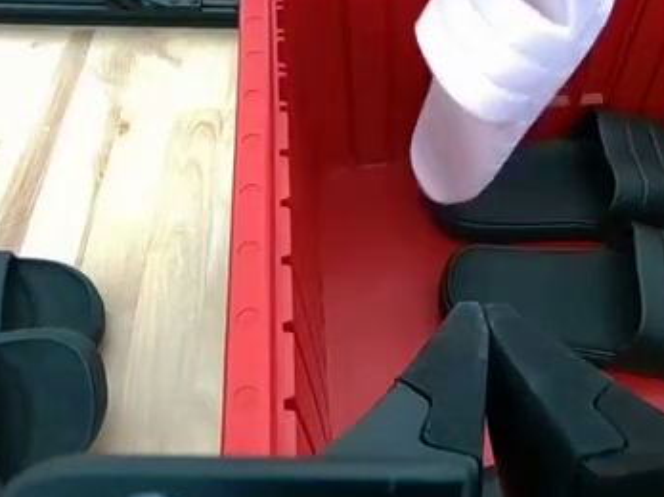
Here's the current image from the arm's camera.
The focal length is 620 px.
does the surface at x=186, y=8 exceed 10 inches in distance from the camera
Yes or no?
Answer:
Yes.
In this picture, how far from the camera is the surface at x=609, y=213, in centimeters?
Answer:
45.3 centimeters.
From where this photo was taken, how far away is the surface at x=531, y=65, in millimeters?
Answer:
326 millimeters.
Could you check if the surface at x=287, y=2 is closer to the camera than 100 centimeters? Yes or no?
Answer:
Yes.
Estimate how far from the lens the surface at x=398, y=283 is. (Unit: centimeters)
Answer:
48.0 centimeters.
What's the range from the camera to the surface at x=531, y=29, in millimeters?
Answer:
314 millimeters.
